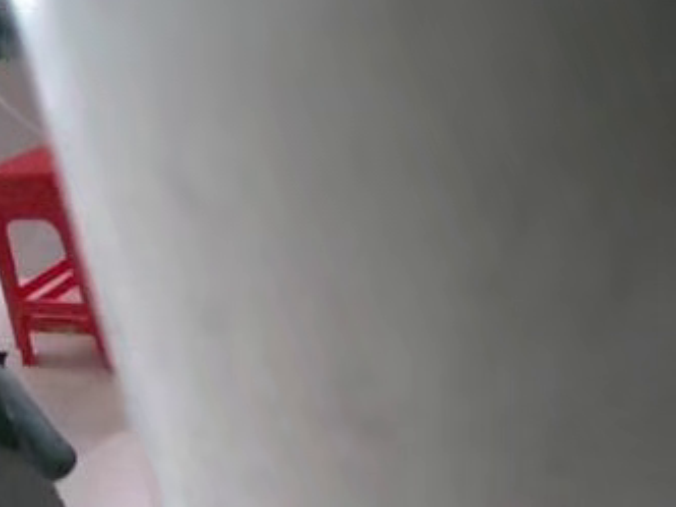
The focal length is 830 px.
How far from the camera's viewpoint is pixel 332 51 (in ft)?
0.125

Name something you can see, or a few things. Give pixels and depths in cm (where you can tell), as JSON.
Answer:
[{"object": "leg", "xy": [520, 298], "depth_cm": 4.0}, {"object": "red stool", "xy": [41, 255]}]

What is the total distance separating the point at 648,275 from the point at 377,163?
14mm

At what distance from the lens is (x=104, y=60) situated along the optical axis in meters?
0.044

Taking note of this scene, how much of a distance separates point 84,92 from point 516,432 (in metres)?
0.029

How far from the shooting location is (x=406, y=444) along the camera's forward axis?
0.147ft

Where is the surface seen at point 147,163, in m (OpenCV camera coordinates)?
(-0.010, -0.005, 0.045)

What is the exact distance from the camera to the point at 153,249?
4.7 centimetres

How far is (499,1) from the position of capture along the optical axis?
0.036 m

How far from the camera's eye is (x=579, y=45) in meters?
0.036

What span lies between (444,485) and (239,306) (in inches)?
0.59

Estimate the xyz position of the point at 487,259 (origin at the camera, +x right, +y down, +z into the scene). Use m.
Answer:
(0.007, 0.000, 0.039)

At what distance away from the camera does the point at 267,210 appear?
0.042 metres

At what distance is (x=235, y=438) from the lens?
0.050m

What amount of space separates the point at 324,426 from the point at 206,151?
0.053ft
